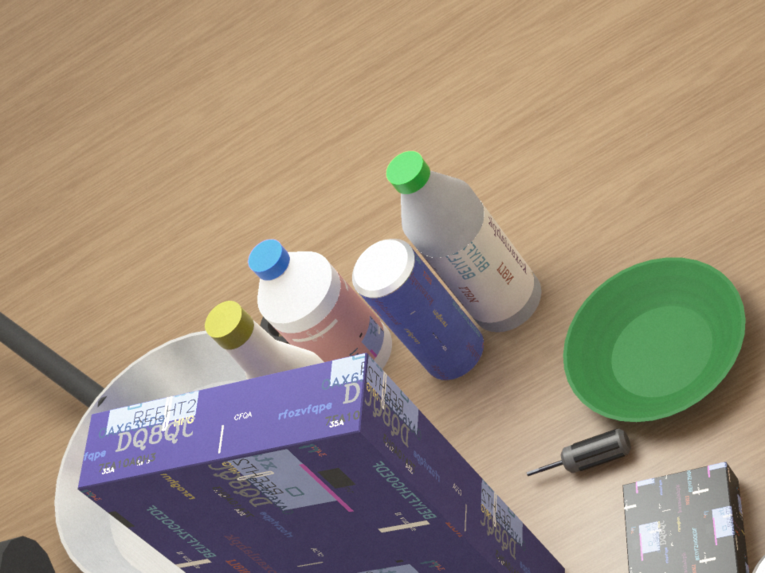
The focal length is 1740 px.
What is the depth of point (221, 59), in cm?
176.4
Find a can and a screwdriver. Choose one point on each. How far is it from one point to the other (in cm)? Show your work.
Can: pixel (417, 309), depth ≈ 131.8 cm
Screwdriver: pixel (591, 452), depth ≈ 126.9 cm
Gap across the image ≈ 16.3 cm
Depth gap = 131.8 − 126.9 = 4.9 cm
Distance = √(gap across the image² + depth gap²) = √(16.3² + 4.9²) = 17.0 cm
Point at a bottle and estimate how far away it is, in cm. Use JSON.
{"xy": [315, 305], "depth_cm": 136.0}
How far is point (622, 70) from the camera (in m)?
1.49
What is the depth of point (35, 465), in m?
1.57
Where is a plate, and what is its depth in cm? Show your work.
Location: (654, 339)
Opposite edges: (571, 389), (736, 289)
Size in the image = √((736 − 571)² + (389 − 289)²) = 193 px
Real size ≈ 14.3 cm
Depth = focal length × real size / size in the image = 1740 × 14.3 / 193 = 128.9 cm
